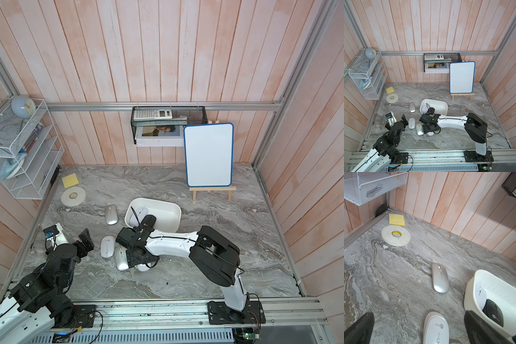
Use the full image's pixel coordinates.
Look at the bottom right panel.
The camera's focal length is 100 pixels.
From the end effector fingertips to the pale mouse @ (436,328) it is 6.3 in.
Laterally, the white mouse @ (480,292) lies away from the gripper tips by 7.9 in right.
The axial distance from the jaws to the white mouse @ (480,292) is 6.8 in.
